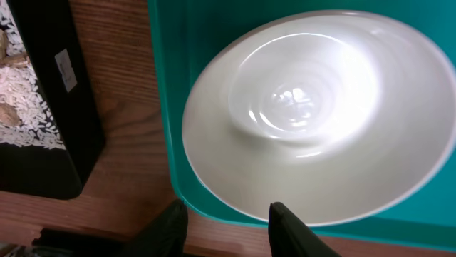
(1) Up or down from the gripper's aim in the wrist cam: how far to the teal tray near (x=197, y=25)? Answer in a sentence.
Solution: Aligning the fingers with the teal tray near (x=197, y=25), as seen in the wrist camera, takes a vertical move of 6.7 centimetres up.
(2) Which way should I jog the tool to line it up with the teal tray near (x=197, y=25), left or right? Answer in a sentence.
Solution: To bring the tool in line with the teal tray near (x=197, y=25), nudge it left.
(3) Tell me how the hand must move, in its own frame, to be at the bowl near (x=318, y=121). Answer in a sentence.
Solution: To land the fingertips on the bowl near (x=318, y=121), translate the gripper 5.6 centimetres to the right, 1.4 centimetres up and 5.8 centimetres forward.
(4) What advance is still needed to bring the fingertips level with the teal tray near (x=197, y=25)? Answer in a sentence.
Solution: The fingertips would draw level with the teal tray near (x=197, y=25) after a forward move of 7.1 centimetres.
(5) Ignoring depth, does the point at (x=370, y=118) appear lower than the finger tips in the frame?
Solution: No.
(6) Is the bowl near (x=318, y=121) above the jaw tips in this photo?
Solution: Yes.
